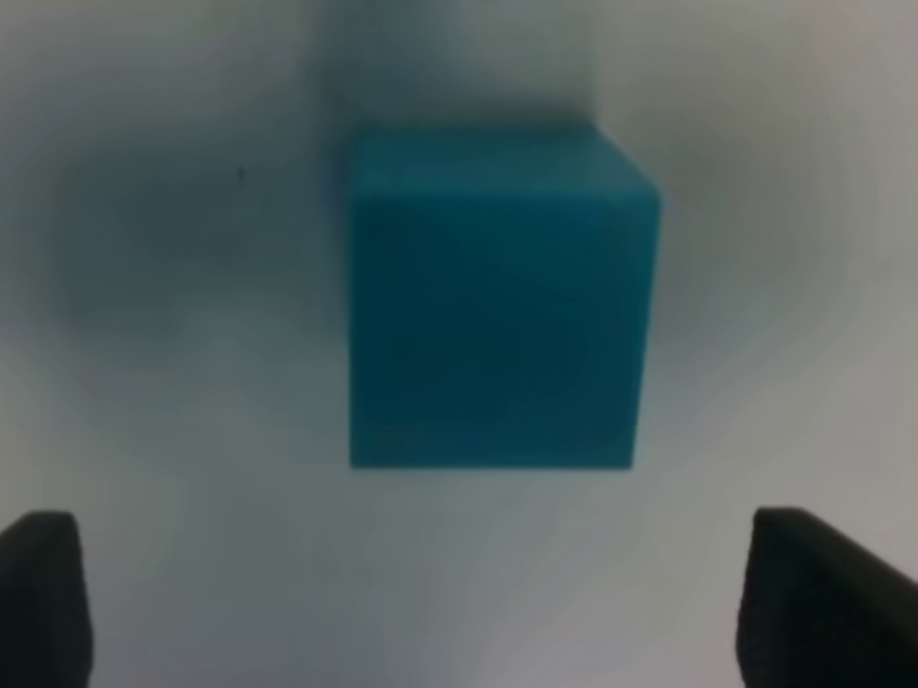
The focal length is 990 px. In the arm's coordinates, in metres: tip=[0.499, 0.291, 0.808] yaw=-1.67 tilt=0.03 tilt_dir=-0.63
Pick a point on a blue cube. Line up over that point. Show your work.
Blue cube: at (503, 243)
Going straight down, the gripper lands at: (421, 456)
Error right in the picture ≈ 0.011 m
Error up in the picture ≈ 0.031 m
Picture right, in the arm's axes = (cos(yaw), sin(yaw)) = (cos(-1.67), sin(-1.67)) = (-0.099, -0.995)
Picture up, in the arm's axes = (-sin(yaw), cos(yaw)) = (0.995, -0.099)
Move = error right · picture right + error up · picture up = 0.011 · (-0.099, -0.995) + 0.031 · (0.995, -0.099) = (0.030, -0.014) m
Goal = tip + move = (0.499, 0.291) + (0.030, -0.014) = (0.529, 0.277) m
Distance to move = √(0.030² + (-0.014)²) = 0.033 m
Lined up already (within 0.02 m)? 0.033 ≥ 0.02, so no
